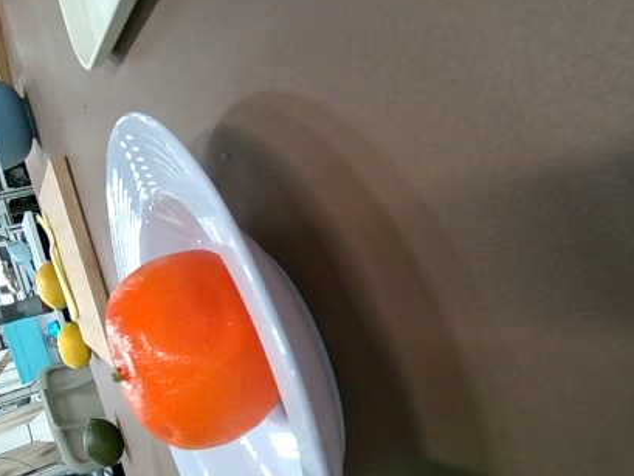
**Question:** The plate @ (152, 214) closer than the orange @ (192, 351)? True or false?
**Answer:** false

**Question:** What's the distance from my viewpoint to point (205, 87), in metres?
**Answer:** 0.242 m

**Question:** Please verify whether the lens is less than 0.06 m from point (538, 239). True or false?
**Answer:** false

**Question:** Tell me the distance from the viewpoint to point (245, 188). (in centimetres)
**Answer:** 23.2 cm

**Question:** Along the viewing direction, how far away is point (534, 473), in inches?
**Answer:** 5.0 in

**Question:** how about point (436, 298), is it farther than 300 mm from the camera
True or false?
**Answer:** false

